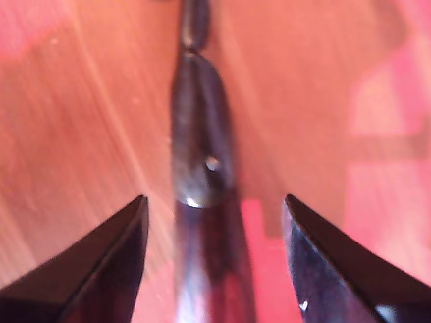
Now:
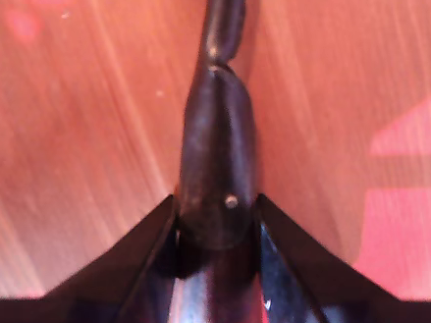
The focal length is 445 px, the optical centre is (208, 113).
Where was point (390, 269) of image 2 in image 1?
hidden
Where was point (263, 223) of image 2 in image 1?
on the gripper
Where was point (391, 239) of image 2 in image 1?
[339, 213]
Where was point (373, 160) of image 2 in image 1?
[316, 146]
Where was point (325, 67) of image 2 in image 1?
[268, 71]
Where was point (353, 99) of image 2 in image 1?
[294, 96]
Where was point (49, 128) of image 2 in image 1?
[44, 136]
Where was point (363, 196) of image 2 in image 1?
[312, 177]
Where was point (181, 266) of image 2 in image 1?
moved
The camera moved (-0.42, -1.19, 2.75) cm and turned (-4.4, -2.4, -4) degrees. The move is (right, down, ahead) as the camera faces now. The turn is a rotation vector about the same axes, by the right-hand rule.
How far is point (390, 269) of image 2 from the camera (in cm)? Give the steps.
Same point in image 1: hidden, so can't triangulate
Depth by eye ≈ 15.1 cm
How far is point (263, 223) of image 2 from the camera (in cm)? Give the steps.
Same point in image 1: it moves with the camera, so can't triangulate
Depth by eye ≈ 11.0 cm
